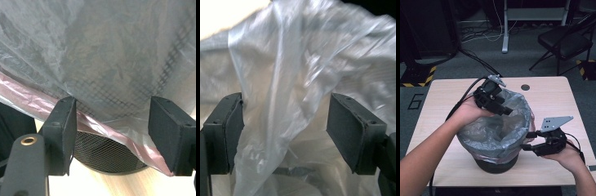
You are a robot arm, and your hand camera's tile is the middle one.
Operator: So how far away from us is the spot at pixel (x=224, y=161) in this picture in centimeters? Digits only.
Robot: 7.2
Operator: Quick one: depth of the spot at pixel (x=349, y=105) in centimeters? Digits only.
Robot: 9.4
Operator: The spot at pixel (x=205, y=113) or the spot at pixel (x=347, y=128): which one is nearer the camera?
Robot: spot at pixel (x=347, y=128)
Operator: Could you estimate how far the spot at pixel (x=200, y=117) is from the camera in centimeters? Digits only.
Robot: 26.2
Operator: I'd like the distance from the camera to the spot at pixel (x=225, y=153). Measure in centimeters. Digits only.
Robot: 7.1
